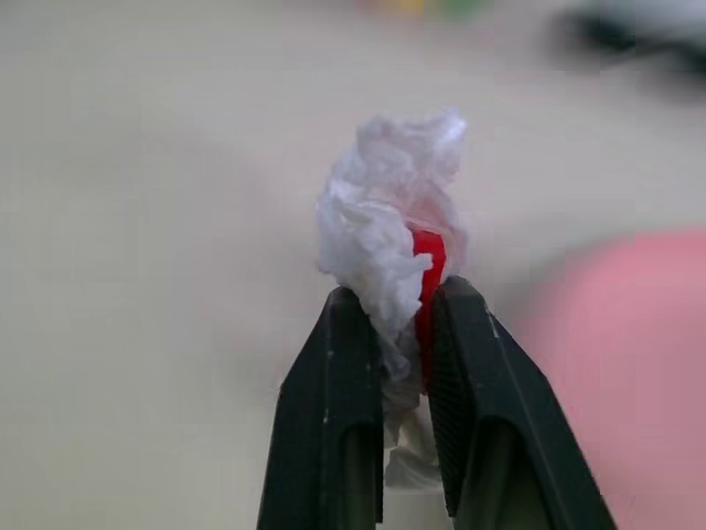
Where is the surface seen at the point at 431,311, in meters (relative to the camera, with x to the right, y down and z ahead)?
(0.015, 0.008, 0.077)

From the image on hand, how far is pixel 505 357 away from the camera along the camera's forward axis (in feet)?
0.22

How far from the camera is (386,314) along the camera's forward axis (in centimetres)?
7.3

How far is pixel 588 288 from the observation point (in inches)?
6.36

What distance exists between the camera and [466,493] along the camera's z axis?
0.213 ft

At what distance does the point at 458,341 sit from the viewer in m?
0.07

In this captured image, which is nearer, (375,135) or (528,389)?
(528,389)

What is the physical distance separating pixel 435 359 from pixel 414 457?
2.4 cm

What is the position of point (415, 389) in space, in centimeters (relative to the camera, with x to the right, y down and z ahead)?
(1.2, 2.2, 7.8)

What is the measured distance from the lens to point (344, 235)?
0.257 ft

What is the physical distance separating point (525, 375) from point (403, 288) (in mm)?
23

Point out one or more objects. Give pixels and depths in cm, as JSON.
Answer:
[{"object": "crumpled white-and-red wad", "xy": [387, 221], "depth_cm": 7.6}]

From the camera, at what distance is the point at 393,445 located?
82mm

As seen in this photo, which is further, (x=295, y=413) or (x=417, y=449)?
(x=417, y=449)

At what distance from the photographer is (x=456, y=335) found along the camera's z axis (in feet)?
0.22

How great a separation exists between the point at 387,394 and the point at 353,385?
0.058 feet

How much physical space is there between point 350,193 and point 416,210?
0.01 metres
